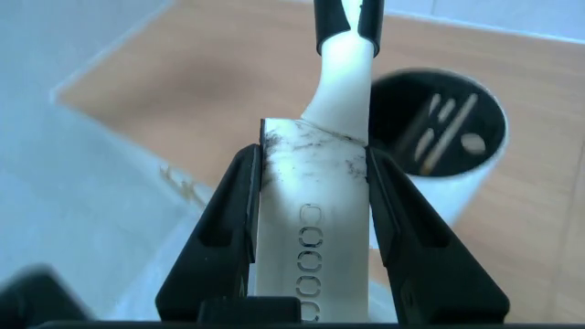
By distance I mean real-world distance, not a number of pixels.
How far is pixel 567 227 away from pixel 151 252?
1371 millimetres

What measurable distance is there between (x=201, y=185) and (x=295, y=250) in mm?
462

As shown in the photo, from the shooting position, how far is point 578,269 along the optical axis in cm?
37.0

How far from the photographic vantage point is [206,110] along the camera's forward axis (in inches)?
26.17

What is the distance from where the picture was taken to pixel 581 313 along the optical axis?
1.131ft

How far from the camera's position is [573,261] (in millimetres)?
375

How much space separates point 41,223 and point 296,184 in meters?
1.084

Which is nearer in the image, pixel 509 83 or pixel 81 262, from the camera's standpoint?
pixel 509 83

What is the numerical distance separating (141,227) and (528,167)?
1252 millimetres

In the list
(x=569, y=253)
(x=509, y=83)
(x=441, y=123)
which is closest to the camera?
(x=441, y=123)

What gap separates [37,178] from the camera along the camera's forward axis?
838 mm

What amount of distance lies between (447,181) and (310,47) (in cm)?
55.9

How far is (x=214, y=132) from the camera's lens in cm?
62.0

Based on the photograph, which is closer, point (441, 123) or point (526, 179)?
point (441, 123)

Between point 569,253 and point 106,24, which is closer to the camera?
point 569,253

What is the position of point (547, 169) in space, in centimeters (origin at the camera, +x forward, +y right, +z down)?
(44.8, 38.9, 1.0)

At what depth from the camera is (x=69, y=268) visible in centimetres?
101.0

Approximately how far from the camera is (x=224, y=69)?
73.7cm

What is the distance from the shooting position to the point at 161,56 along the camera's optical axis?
2.729ft

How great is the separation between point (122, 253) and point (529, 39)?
1426 millimetres

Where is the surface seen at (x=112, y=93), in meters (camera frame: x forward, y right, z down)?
(0.776, -0.464, -0.182)

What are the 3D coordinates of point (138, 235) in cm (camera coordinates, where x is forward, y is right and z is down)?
(120.6, -61.7, 29.3)

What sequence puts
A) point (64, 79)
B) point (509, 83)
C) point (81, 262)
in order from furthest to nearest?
1. point (81, 262)
2. point (64, 79)
3. point (509, 83)
